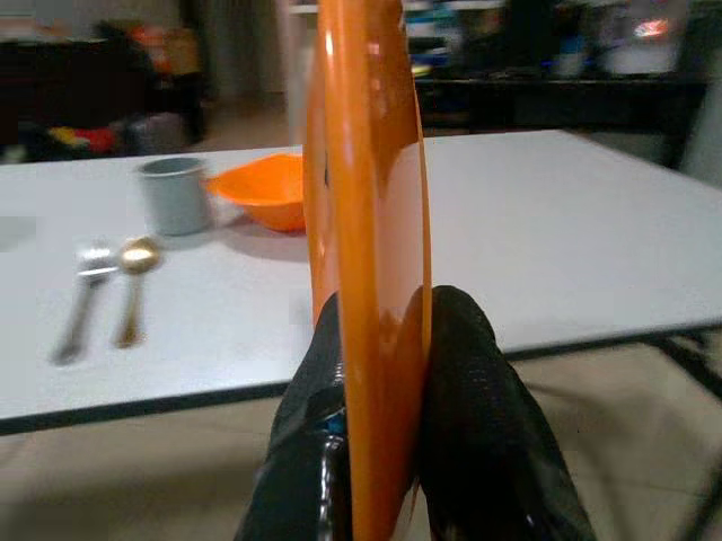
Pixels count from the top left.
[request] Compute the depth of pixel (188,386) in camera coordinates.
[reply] That's 30.6 cm.
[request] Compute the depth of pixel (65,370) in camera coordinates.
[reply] That's 32.3 cm.
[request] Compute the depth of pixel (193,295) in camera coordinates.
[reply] That's 40.9 cm.
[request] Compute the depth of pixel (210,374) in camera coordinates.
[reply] That's 31.6 cm.
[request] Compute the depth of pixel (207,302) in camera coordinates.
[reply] That's 39.7 cm.
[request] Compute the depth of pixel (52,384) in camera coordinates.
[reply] That's 31.0 cm.
